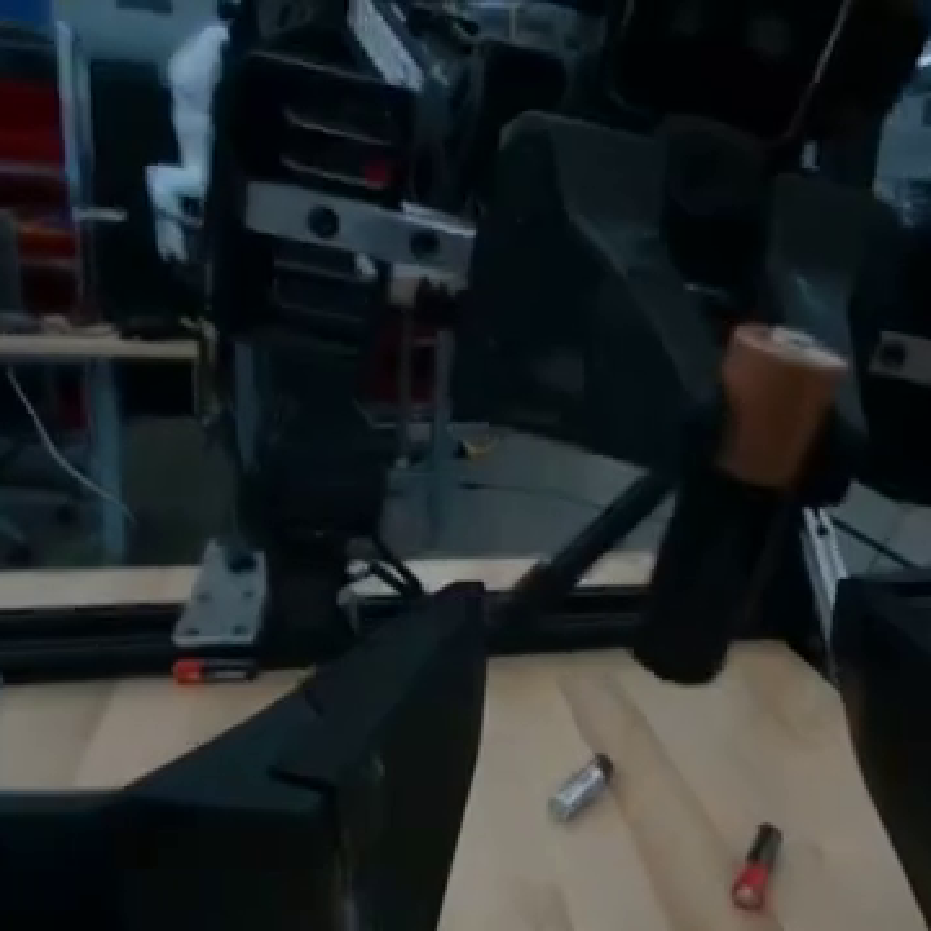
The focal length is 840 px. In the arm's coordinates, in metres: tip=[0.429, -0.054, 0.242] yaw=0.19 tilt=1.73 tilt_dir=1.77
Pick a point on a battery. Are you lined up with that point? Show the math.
Battery: pixel (735, 508)
Where the gripper would land if lowered straight down: (654, 618)
Gap right in the picture ≈ 0.009 m
Gap up in the picture ≈ 0.001 m
Picture right, in the arm's axes = (cos(yaw), sin(yaw)) = (cos(0.19), sin(0.19)) = (0.982, 0.189)
Picture up, in the arm's axes = (-sin(yaw), cos(yaw)) = (-0.189, 0.982)
Move = gap right × picture right + gap up × picture up = 0.009 × (0.982, 0.189) + 0.001 × (-0.189, 0.982) = (0.009, 0.003) m
Target = tip + move = (0.429, -0.054) + (0.009, 0.003) = (0.438, -0.051) m
Length of the move = √(0.009² + 0.003²) = 0.009 m
Lined up (within 0.02 m)? 0.009 < 0.02, so yes
